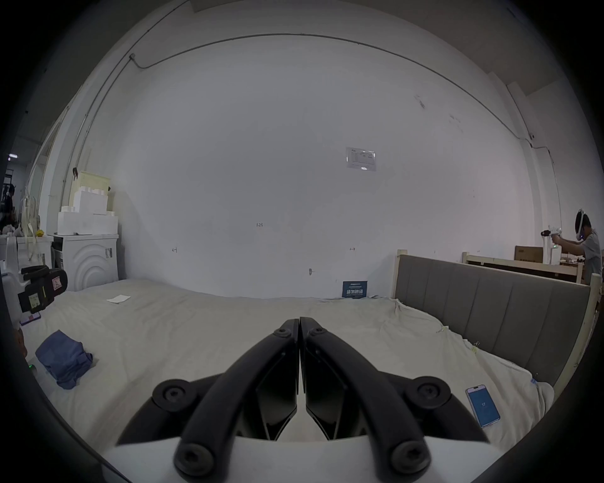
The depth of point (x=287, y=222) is 1113 mm.
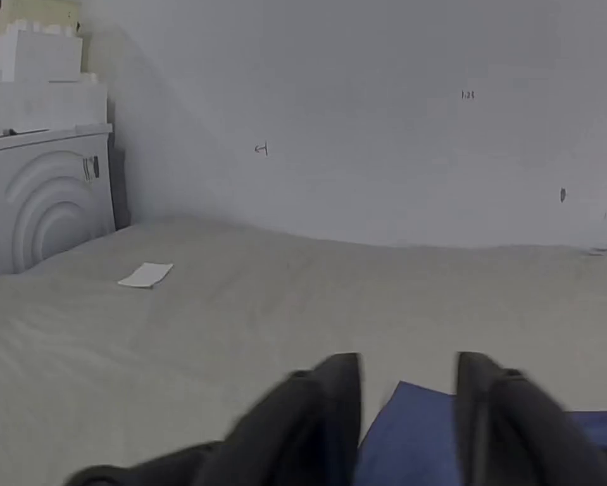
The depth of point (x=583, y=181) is 852 mm.
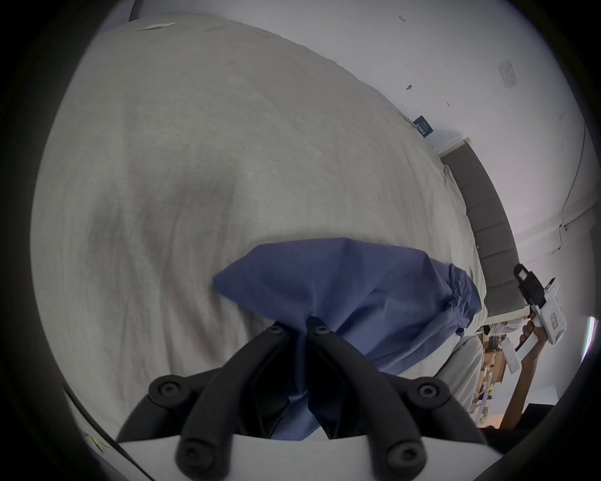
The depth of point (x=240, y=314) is 100 mm.
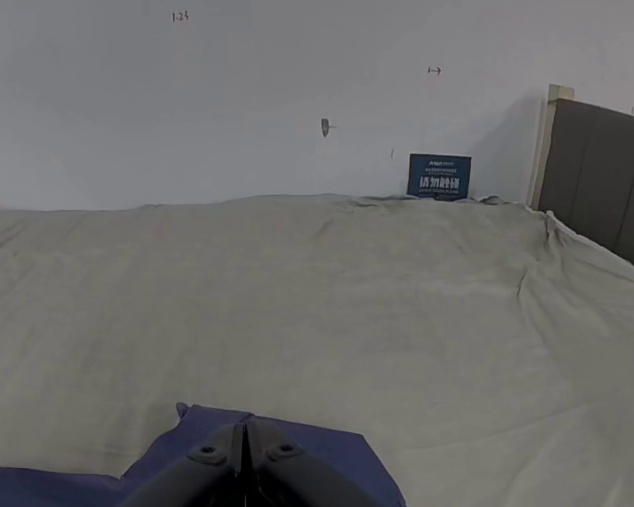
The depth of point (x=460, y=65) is 865 mm.
